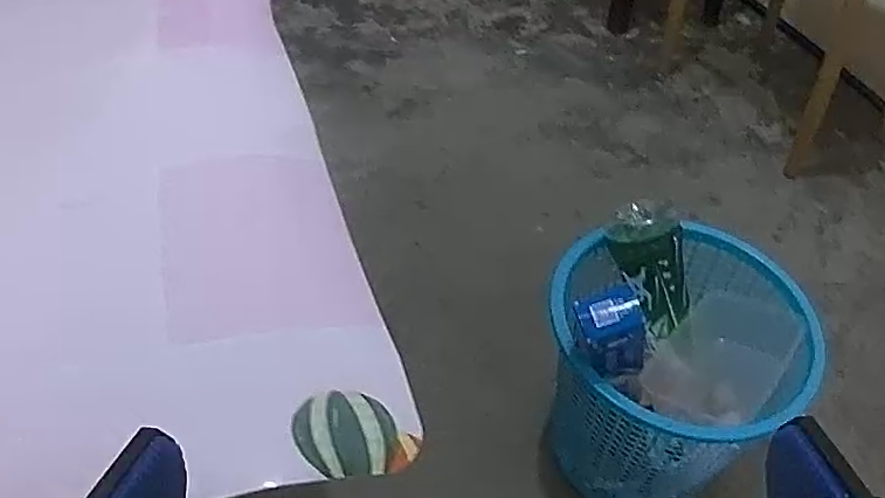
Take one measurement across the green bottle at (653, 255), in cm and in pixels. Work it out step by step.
Actual size ≈ 11.6 cm
Endpoints: (629, 204), (684, 317)
Size in pixels = sqrt((684 - 629)^2 + (317 - 204)^2) = 126 px
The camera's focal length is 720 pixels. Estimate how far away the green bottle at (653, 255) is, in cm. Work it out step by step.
Depth = focal length * actual size / size in pixels = 720 * 11.6 / 126 = 66.3 cm
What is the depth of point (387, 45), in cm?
134.3
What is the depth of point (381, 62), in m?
1.293
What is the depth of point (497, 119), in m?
1.181
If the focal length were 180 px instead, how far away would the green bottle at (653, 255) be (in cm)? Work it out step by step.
Depth = focal length * actual size / size in pixels = 180 * 11.6 / 126 = 16.6 cm
